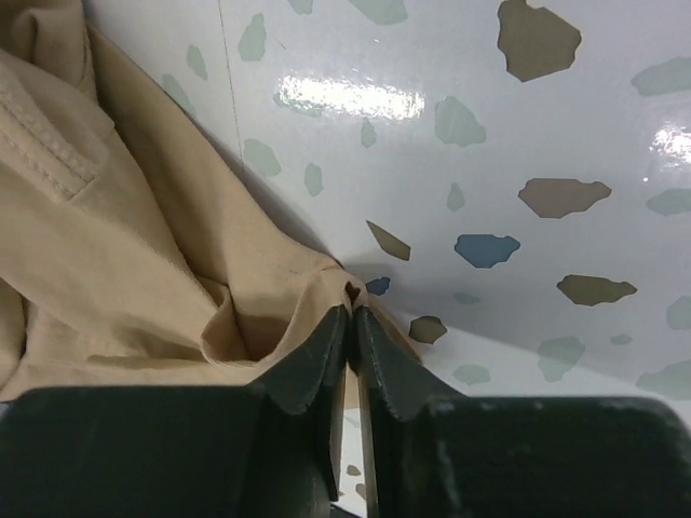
Which is the far one, the surface at 377,134 or the surface at 322,355? surface at 377,134
is the camera less than 16 centimeters away from the surface at 416,57
(yes/no) Yes.
camera distance: the surface at 199,318 less than the surface at 68,339? (yes/no) Yes.
